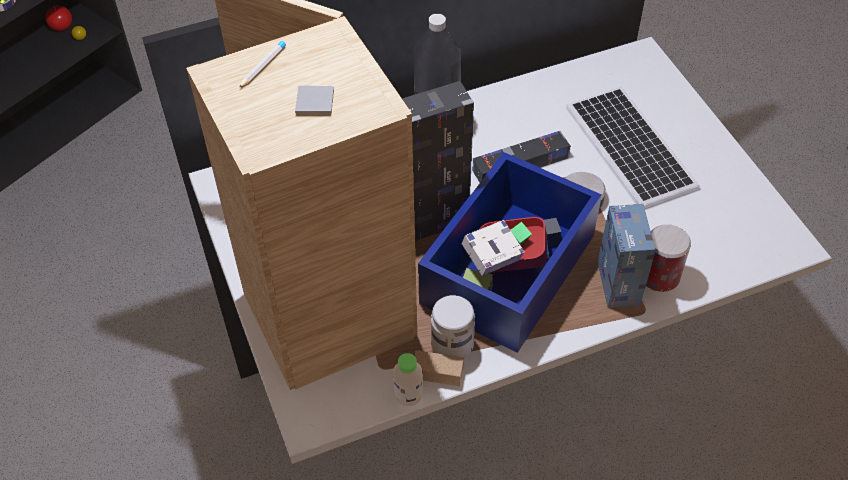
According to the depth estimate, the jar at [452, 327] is 1.71 meters from the camera.
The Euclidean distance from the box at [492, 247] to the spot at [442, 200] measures 0.15 meters.
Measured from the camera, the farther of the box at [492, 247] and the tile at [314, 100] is the box.
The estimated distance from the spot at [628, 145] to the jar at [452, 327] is 0.61 meters.
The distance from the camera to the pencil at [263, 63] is 1.45 meters.
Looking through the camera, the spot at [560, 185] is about 1.89 meters away.
